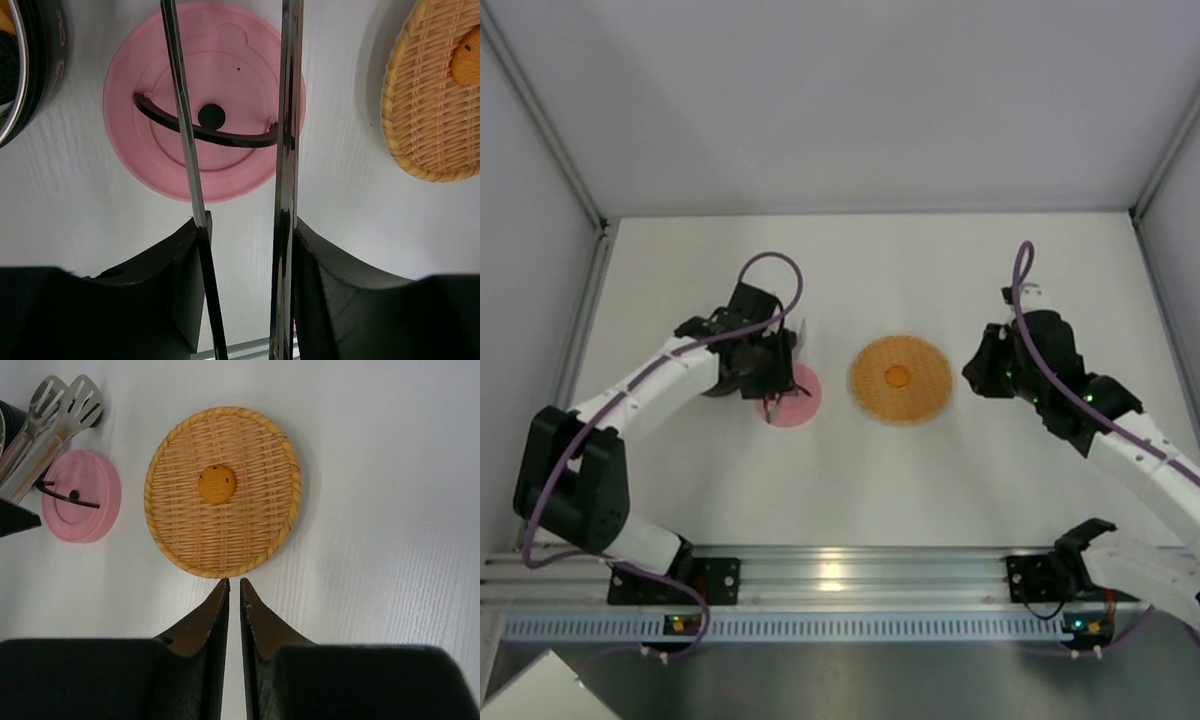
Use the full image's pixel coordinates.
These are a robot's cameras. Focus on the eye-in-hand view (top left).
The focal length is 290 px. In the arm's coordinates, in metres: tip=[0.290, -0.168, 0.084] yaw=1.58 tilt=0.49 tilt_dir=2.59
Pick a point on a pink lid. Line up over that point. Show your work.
Pink lid: at (201, 103)
Going straight down, the gripper lands at: (224, 174)
Gap right in the image ≈ -0.012 m
Gap up in the image ≈ 0.048 m
Image right, in the arm's axes = (cos(yaw), sin(yaw)) = (cos(1.58), sin(1.58)) = (-0.009, 1.000)
Image up, in the arm's axes = (-sin(yaw), cos(yaw)) = (-1.000, -0.009)
Move = gap right * image right + gap up * image up = -0.012 * (-0.009, 1.000) + 0.048 * (-1.000, -0.009) = (-0.048, -0.012) m
Target = tip + move = (0.290, -0.168) + (-0.048, -0.012) = (0.242, -0.180) m
Length of the move = sqrt((-0.048)^2 + (-0.012)^2) = 0.049 m
Lined up before the move (within 0.02 m)? 0.049 >= 0.02, so no
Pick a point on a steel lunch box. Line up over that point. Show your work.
Steel lunch box: at (26, 72)
Going straight down, the gripper lands at: (224, 174)
Gap right in the image ≈ -0.078 m
Gap up in the image ≈ 0.074 m
Image right, in the arm's axes = (cos(yaw), sin(yaw)) = (cos(1.58), sin(1.58)) = (-0.009, 1.000)
Image up, in the arm's axes = (-sin(yaw), cos(yaw)) = (-1.000, -0.009)
Move = gap right * image right + gap up * image up = -0.078 * (-0.009, 1.000) + 0.074 * (-1.000, -0.009) = (-0.073, -0.079) m
Target = tip + move = (0.290, -0.168) + (-0.073, -0.079) = (0.217, -0.247) m
Length of the move = sqrt((-0.073)^2 + (-0.079)^2) = 0.108 m
Lined up before the move (within 0.02 m)? 0.108 >= 0.02, so no
